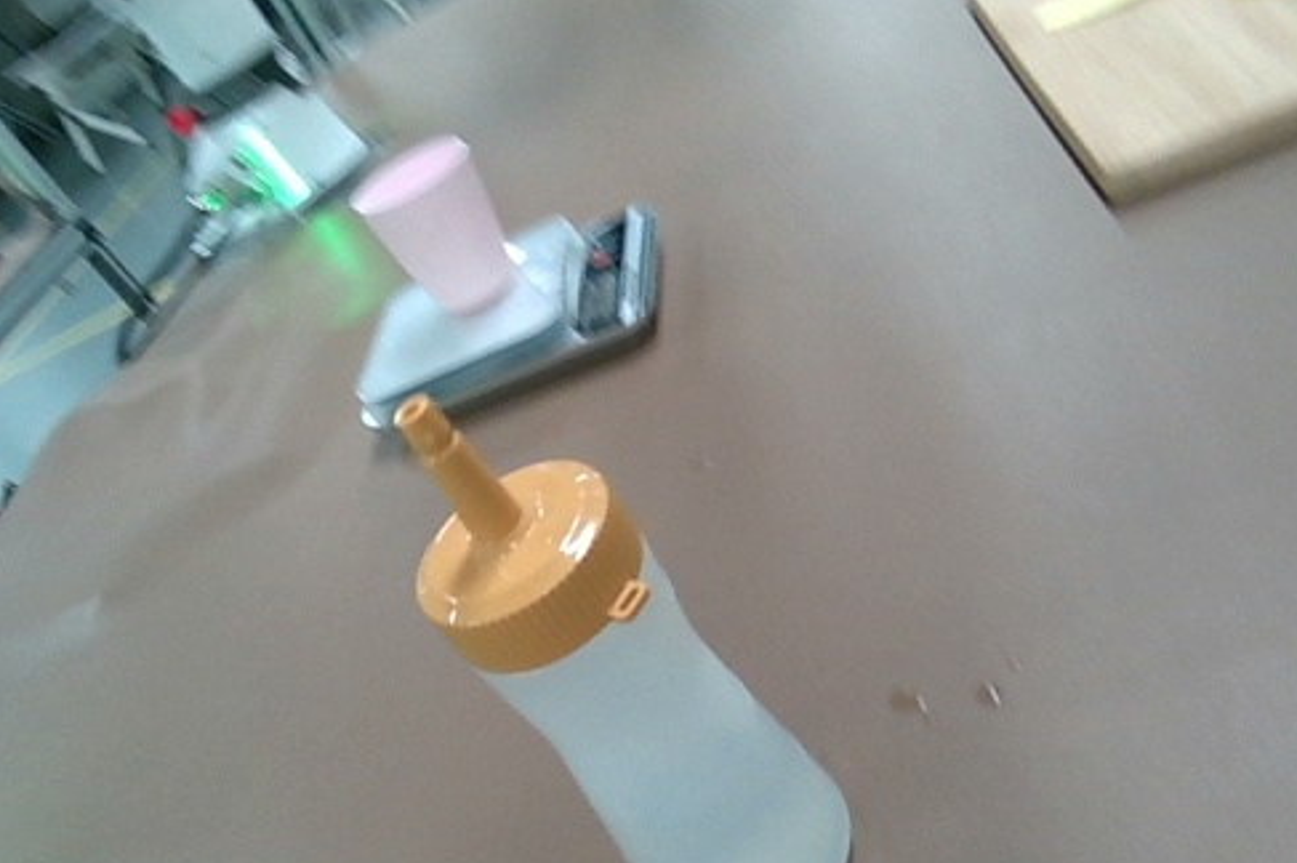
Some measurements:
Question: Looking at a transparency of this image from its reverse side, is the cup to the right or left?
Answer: right

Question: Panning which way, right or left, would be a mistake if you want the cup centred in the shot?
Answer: right

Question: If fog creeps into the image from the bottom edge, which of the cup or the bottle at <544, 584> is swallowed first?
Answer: the bottle

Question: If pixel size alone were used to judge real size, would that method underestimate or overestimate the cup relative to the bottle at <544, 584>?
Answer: underestimate

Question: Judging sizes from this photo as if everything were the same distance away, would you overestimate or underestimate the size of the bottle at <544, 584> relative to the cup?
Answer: overestimate

